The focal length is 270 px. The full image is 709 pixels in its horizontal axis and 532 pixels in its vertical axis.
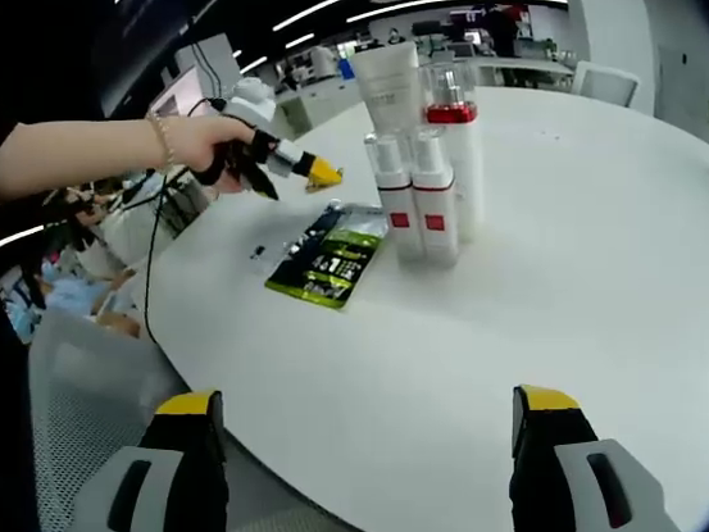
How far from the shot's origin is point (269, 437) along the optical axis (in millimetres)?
168

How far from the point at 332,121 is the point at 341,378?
0.870 meters

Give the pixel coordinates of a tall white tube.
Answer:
(389, 82)

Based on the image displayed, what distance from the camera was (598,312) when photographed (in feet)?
0.484

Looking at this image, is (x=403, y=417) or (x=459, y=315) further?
(x=459, y=315)

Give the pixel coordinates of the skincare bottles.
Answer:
(421, 199)

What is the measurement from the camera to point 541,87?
6.685 feet

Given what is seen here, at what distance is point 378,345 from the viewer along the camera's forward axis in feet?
0.661

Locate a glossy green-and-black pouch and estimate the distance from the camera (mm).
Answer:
[327, 263], 284 mm

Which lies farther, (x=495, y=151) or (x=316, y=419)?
(x=495, y=151)

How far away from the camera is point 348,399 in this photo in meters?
0.177

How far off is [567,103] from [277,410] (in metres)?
0.977

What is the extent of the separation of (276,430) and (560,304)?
0.791 feet

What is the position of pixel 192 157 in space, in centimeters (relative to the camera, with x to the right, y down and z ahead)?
(-17.5, -11.8, 23.9)

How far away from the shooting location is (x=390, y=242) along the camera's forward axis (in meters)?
0.281

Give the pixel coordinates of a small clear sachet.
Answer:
[259, 250]

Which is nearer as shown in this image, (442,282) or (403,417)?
(403,417)

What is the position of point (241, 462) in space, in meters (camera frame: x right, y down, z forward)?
(-0.096, 0.161, 0.168)

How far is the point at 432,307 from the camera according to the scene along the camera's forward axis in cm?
21.0

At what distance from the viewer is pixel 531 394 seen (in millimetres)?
80

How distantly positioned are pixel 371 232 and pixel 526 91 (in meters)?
0.881
